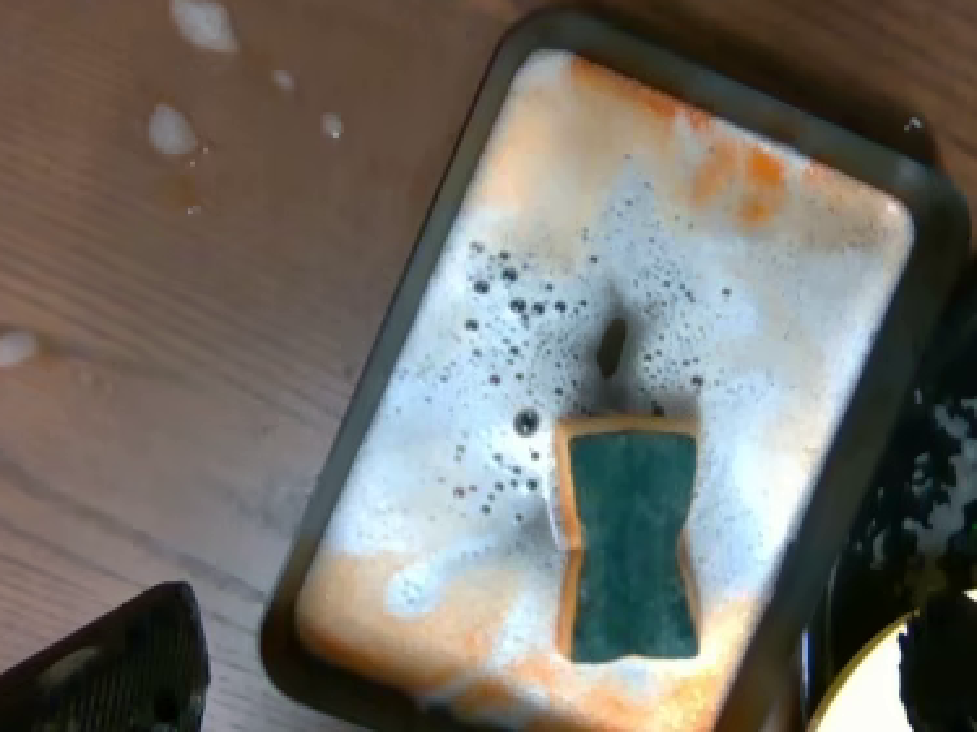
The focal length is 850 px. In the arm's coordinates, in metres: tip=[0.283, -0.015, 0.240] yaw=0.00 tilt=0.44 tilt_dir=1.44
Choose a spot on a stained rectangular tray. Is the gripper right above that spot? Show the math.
Stained rectangular tray: pixel (483, 381)
Where the gripper would land: (514, 404)
Gap right in the image ≈ -0.013 m
Gap up in the image ≈ 0.009 m
Image right, in the arm's axes = (cos(yaw), sin(yaw)) = (cos(0.00), sin(0.00)) = (1.000, 0.000)
Image up, in the arm's axes = (-sin(yaw), cos(yaw)) = (0.000, 1.000)
Move = gap right × image right + gap up × image up = -0.013 × (1.000, 0.000) + 0.009 × (0.000, 1.000) = (-0.013, 0.009) m
Goal = tip + move = (0.283, -0.015) + (-0.013, 0.009) = (0.270, -0.006) m
Distance to move = √((-0.013)² + 0.009²) = 0.016 m
Lined up (within 0.02 m)? 0.016 < 0.02, so yes
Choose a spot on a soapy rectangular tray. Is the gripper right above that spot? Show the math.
Soapy rectangular tray: pixel (350, 696)
Where the gripper would land: (514, 404)
Gap right in the image ≈ -0.064 m
Gap up in the image ≈ -0.116 m
Image right, in the arm's axes = (cos(yaw), sin(yaw)) = (cos(0.00), sin(0.00)) = (1.000, 0.000)
Image up, in the arm's axes = (-sin(yaw), cos(yaw)) = (0.000, 1.000)
Move = gap right × image right + gap up × image up = -0.064 × (1.000, 0.000) + (-0.116) × (0.000, 1.000) = (-0.064, -0.116) m
Goal = tip + move = (0.283, -0.015) + (-0.064, -0.116) = (0.219, -0.131) m
Distance to move = √((-0.064)² + (-0.116)²) = 0.132 m
Lined up (within 0.02 m)? 0.132 ≥ 0.02, so no
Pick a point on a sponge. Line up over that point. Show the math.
Sponge: pixel (629, 457)
Where the gripper would land: (514, 404)
Gap right in the image ≈ 0.043 m
Gap up in the image ≈ -0.017 m
Image right, in the arm's axes = (cos(yaw), sin(yaw)) = (cos(0.00), sin(0.00)) = (1.000, 0.000)
Image up, in the arm's axes = (-sin(yaw), cos(yaw)) = (0.000, 1.000)
Move = gap right × image right + gap up × image up = 0.043 × (1.000, 0.000) + (-0.017) × (0.000, 1.000) = (0.043, -0.017) m
Goal = tip + move = (0.283, -0.015) + (0.043, -0.017) = (0.326, -0.032) m
Distance to move = √(0.043² + (-0.017)²) = 0.046 m
Lined up already (within 0.02 m)? 0.046 ≥ 0.02, so no
